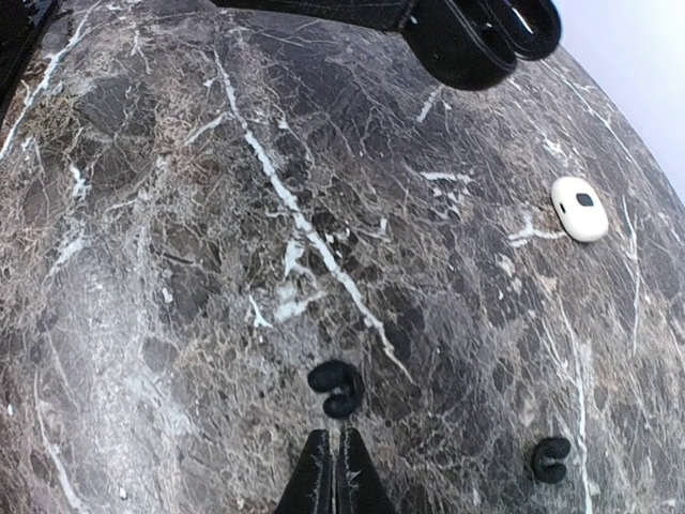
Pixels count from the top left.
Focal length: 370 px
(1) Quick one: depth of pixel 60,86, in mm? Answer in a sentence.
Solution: Relative to the camera, pixel 60,86 sits at a depth of 215 mm.
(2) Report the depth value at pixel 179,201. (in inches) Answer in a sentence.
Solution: The z-distance from the camera to pixel 179,201 is 7.4 in.
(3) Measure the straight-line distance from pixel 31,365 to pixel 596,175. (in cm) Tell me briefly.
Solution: Straight-line distance, pixel 31,365 to pixel 596,175: 45.0 cm.
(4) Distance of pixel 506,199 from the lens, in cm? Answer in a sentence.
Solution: Pixel 506,199 appears at a camera distance of 23.8 cm.
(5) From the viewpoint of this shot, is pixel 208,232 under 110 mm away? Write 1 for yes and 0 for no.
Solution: 0
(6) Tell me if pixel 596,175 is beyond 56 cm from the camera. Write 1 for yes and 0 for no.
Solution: 0
